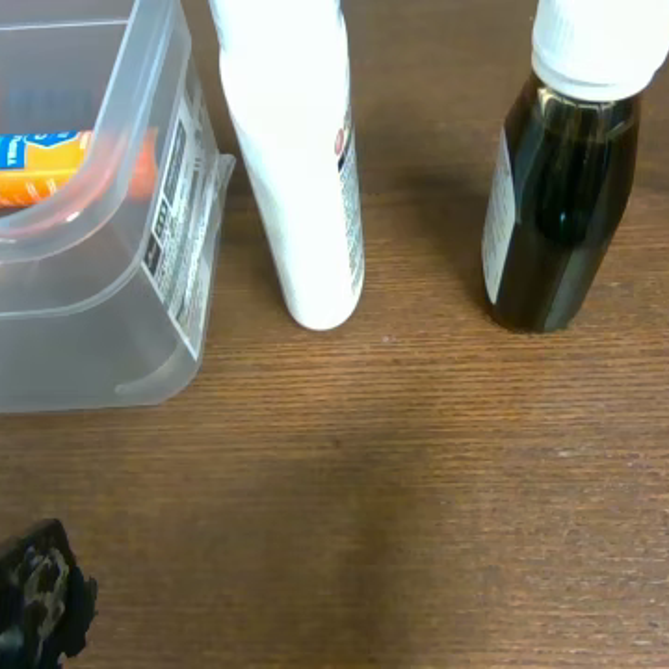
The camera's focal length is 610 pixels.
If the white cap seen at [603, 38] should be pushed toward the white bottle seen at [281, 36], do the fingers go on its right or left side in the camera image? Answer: right
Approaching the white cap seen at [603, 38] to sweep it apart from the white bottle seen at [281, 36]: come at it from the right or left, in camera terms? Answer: left
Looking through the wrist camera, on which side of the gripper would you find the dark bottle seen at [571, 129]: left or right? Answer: right
